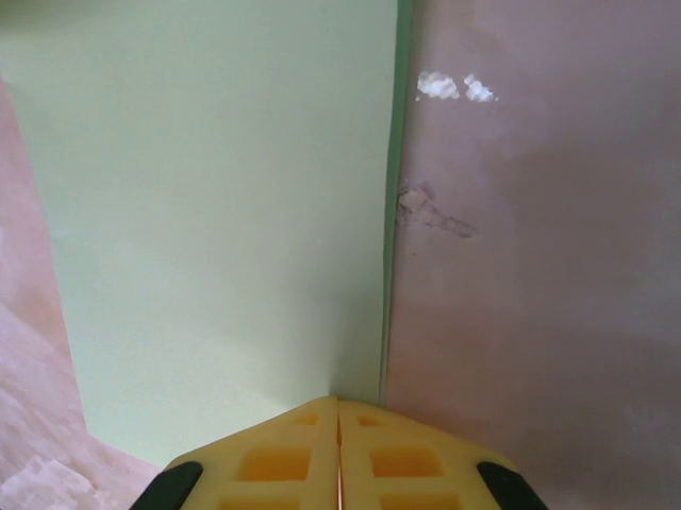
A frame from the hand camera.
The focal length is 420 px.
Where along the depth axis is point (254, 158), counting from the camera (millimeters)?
Roughly 73 millimetres

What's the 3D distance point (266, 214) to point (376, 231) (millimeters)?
Roughly 21 millimetres

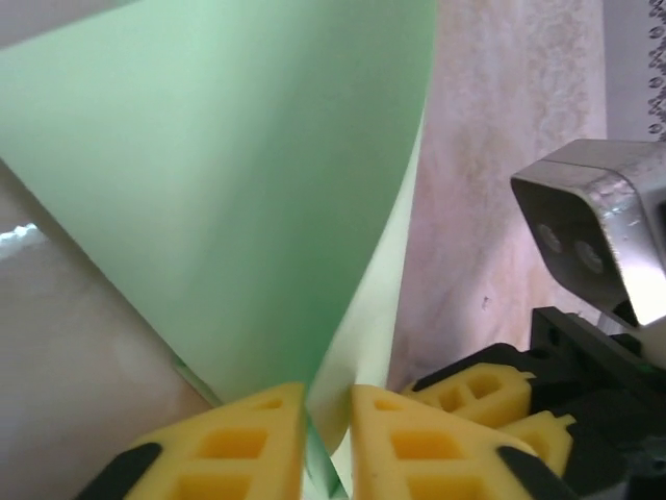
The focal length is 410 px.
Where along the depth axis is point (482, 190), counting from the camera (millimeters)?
Roughly 205 millimetres

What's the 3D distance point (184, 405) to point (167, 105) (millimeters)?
Roughly 62 millimetres

